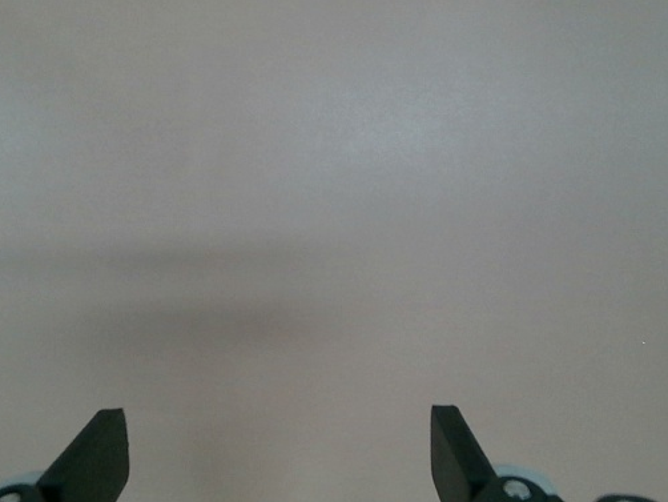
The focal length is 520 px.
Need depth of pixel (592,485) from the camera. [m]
The depth is 0.696 m.
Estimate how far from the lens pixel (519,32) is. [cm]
60.3 cm.
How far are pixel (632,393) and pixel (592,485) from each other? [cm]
Just about 13.3 cm.
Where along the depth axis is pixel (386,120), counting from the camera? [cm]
61.7 cm.
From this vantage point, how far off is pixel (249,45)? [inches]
Roughly 23.6 in from the viewpoint.
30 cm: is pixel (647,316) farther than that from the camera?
Yes.
